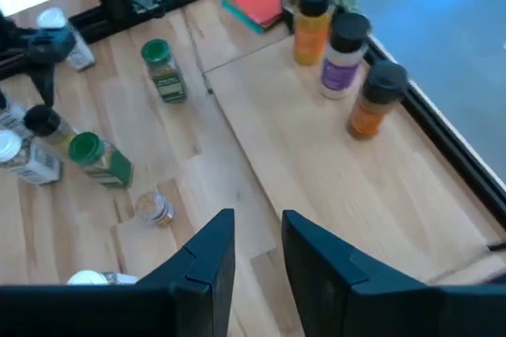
<question>If a wiper moved rightward across the whole photo, which would it pass later, the white cap near 4,143 or the orange-filled jar near 385,85?</question>
<answer>The orange-filled jar.</answer>
<question>Sweeping across the picture rightward, which of the orange-filled jar near 385,85 or the white cap near 4,143 gets touched first?</question>
<answer>The white cap.</answer>
